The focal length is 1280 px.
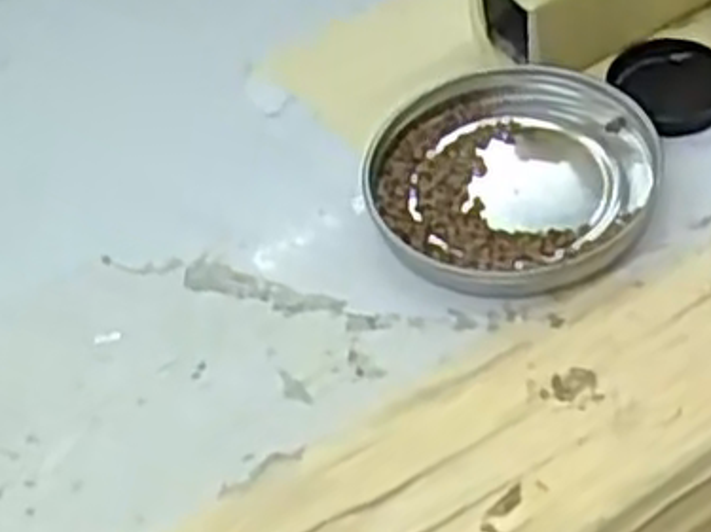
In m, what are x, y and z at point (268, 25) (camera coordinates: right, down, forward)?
(-0.029, -0.080, 0.428)

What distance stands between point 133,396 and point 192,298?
0.032 metres

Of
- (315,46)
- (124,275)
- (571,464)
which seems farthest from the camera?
(315,46)

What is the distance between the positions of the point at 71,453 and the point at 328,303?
0.235ft

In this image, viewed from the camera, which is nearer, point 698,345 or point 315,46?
point 698,345

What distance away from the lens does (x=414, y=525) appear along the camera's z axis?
0.282 metres

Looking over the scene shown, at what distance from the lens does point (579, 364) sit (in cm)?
30.8

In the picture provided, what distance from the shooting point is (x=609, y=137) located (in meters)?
0.360

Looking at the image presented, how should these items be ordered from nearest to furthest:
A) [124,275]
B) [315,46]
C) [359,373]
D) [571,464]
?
[571,464], [359,373], [124,275], [315,46]

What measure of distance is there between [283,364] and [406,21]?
140mm

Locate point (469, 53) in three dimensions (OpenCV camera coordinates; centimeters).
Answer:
(3.5, -6.5, 38.8)

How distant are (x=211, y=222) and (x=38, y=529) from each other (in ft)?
0.310

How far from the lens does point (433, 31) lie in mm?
402

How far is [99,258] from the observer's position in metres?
0.357

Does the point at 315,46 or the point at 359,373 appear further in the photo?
the point at 315,46

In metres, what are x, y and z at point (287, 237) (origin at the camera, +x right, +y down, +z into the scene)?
(-0.018, -0.008, 0.353)

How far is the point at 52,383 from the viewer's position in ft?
1.091

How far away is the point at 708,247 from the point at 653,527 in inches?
3.18

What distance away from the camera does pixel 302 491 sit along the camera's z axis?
0.295 metres

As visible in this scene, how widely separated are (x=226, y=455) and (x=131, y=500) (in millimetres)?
23

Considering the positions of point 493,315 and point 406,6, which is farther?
point 406,6

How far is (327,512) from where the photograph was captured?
287 mm

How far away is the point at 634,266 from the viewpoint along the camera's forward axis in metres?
0.326
